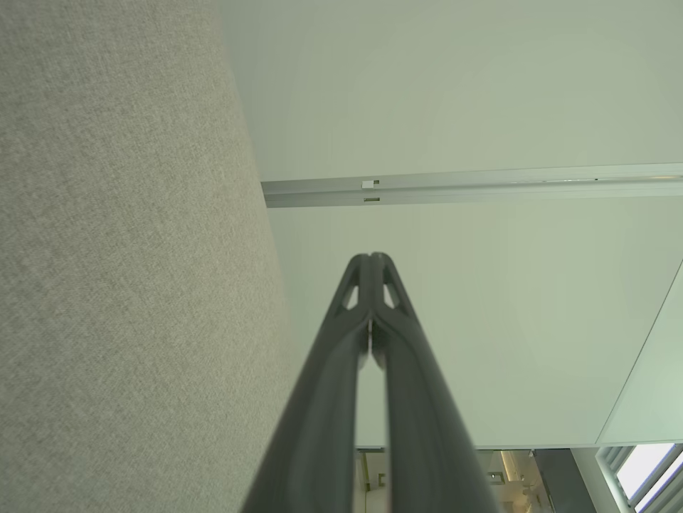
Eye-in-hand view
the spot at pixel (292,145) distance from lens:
68.8 centimetres
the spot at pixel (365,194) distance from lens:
72.7 centimetres
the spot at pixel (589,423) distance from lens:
100.8 centimetres
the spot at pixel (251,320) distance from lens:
36.1 centimetres
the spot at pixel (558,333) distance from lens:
85.1 centimetres
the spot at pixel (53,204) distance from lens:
15.6 centimetres
